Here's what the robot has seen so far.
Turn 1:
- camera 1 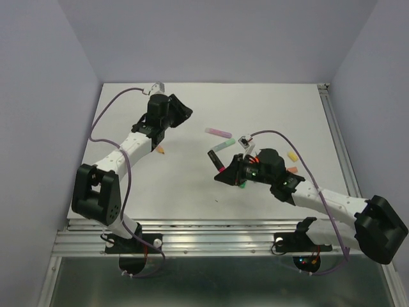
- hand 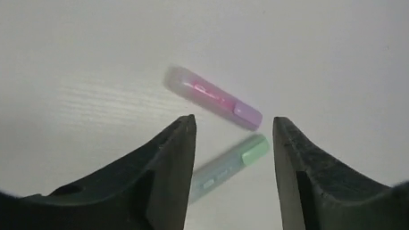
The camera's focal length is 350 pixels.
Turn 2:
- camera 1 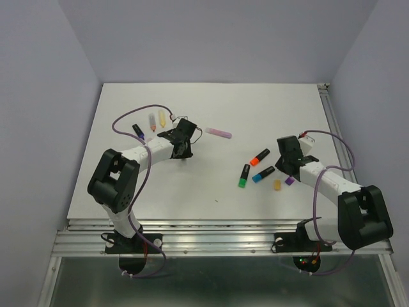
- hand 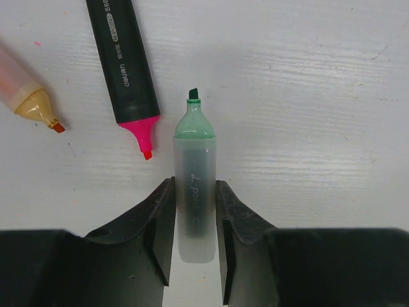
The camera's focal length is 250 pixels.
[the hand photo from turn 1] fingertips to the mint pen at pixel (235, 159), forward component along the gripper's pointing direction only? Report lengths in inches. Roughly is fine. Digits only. 3
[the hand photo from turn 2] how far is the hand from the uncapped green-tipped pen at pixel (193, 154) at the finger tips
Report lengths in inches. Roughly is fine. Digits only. 1
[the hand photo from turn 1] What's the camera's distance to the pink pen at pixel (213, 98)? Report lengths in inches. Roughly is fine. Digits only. 14
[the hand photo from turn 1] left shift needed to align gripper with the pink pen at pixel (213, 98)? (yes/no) Yes
